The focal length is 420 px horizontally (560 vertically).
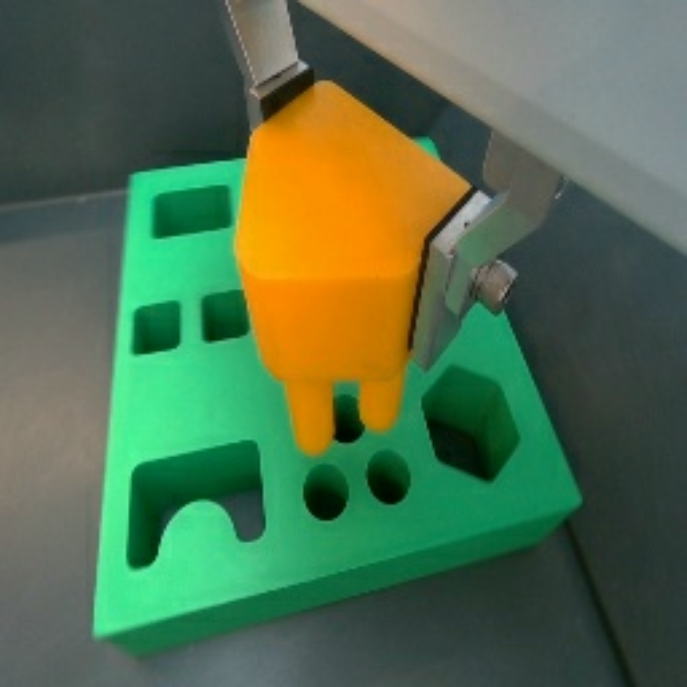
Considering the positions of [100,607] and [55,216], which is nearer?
[100,607]

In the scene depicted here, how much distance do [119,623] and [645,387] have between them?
11.04 inches

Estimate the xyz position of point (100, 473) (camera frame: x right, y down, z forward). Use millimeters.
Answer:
(-143, 59, 253)

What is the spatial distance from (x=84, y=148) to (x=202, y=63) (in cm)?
11.3

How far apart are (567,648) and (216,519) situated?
0.192m

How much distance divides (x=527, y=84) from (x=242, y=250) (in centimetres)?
7.1

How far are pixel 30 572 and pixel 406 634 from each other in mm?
206

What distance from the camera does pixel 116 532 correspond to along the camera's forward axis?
190 millimetres

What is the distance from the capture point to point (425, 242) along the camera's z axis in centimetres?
11.1

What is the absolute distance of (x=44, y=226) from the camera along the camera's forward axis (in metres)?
0.342

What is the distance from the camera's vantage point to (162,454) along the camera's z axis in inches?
8.18

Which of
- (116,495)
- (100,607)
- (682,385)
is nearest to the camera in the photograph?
(100,607)

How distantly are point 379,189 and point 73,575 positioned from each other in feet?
0.751

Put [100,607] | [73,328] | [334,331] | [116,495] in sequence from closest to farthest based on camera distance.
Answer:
[334,331] < [100,607] < [116,495] < [73,328]

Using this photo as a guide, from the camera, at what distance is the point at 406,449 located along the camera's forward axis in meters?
0.215

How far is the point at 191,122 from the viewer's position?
356 mm

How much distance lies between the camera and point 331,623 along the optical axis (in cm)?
22.3

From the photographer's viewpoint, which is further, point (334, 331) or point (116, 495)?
point (116, 495)

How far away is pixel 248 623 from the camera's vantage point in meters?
0.214

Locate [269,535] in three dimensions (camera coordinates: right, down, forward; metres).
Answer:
(-0.031, 0.066, 0.193)

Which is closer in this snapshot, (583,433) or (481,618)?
(481,618)

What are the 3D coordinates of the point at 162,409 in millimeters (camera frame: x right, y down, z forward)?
(-91, 26, 219)

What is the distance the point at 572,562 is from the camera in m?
0.243
